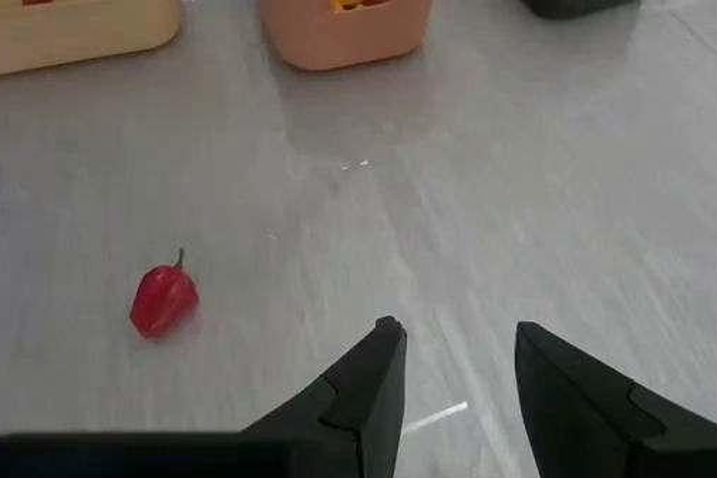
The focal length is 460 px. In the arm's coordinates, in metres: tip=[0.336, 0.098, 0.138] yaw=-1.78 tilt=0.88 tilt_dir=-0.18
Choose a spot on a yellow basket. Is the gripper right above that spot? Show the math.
Yellow basket: pixel (23, 36)
Going straight down, the gripper lands at: (450, 436)
Offset right in the image ≈ -0.291 m
Offset up in the image ≈ 0.253 m
Image right, in the arm's axes = (cos(yaw), sin(yaw)) = (cos(-1.78), sin(-1.78)) = (-0.208, -0.978)
Image up, in the arm's axes = (-sin(yaw), cos(yaw)) = (0.978, -0.208)
Move = offset right · image right + offset up · image up = -0.291 · (-0.208, -0.978) + 0.253 · (0.978, -0.208) = (0.308, 0.232) m
New position = tip + move = (0.336, 0.098) + (0.308, 0.232) = (0.644, 0.330) m
Length of the move = √(0.308² + 0.232²) = 0.386 m
Lined up (within 0.02 m)? 0.386 ≥ 0.02, so no
